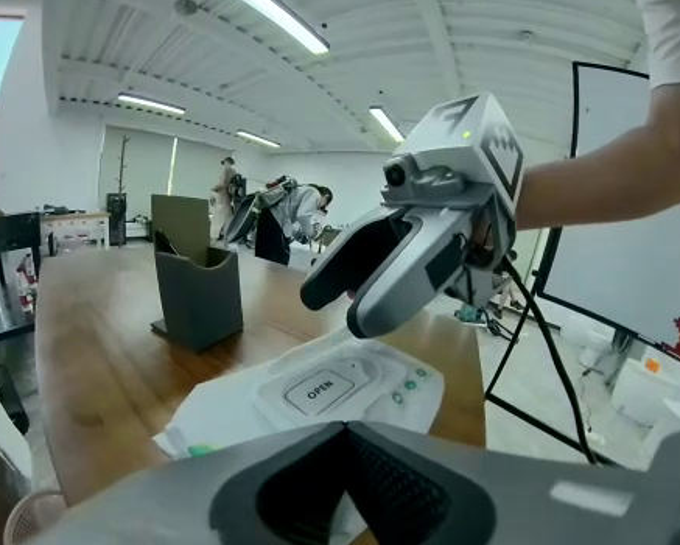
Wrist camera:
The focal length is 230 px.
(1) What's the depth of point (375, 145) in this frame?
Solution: approx. 433.4 centimeters
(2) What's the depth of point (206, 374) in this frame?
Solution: approx. 18.9 centimeters
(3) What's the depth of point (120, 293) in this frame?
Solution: approx. 30.8 centimeters
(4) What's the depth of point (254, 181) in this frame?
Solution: approx. 531.0 centimeters
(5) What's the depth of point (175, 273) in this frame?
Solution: approx. 20.5 centimeters
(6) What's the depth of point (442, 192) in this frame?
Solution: approx. 14.7 centimeters
